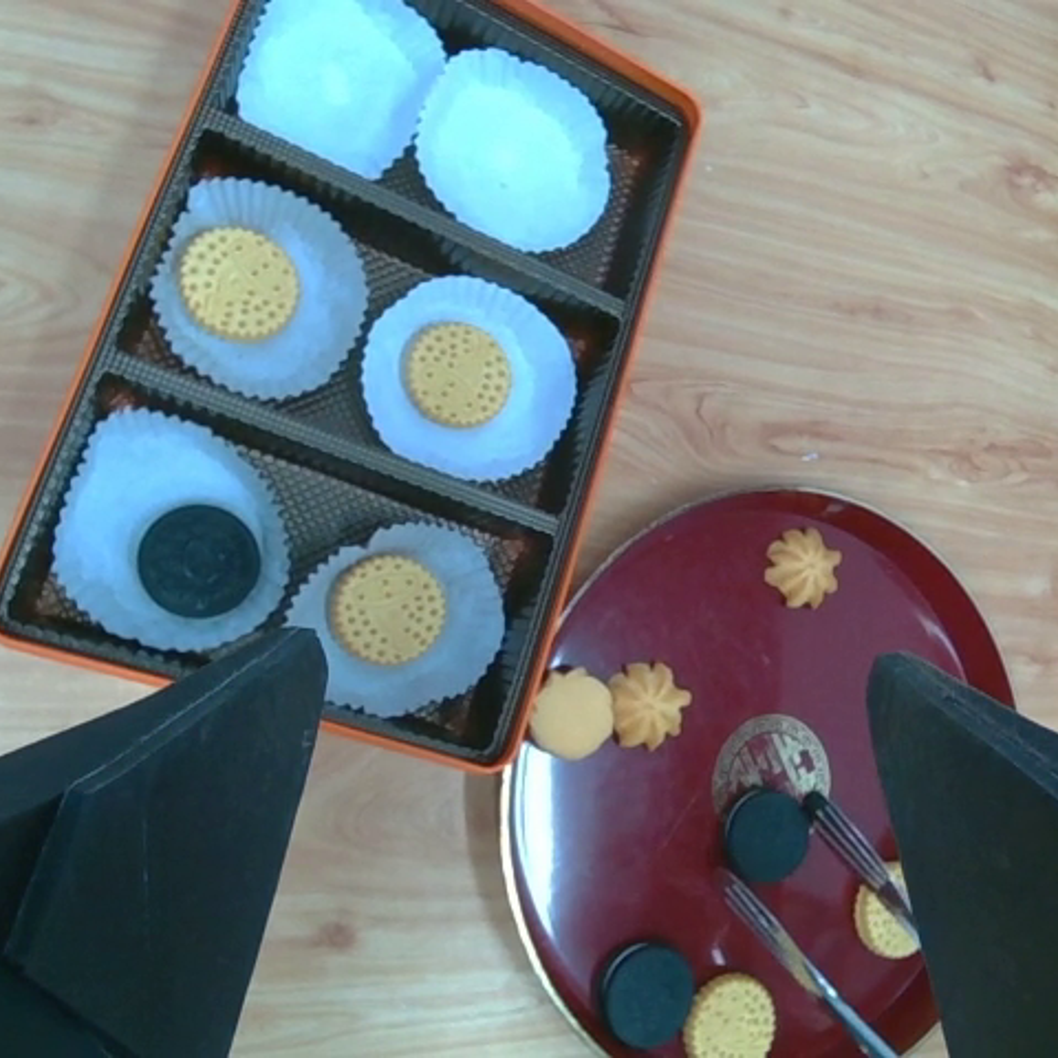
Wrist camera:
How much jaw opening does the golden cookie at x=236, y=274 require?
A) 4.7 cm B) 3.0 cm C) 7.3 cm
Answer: A
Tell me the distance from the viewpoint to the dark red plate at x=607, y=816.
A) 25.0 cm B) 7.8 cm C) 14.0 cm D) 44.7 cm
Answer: D
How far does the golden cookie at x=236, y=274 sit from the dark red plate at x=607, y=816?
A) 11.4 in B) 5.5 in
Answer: A
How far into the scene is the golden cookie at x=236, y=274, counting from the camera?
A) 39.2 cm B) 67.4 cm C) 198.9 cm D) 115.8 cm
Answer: A
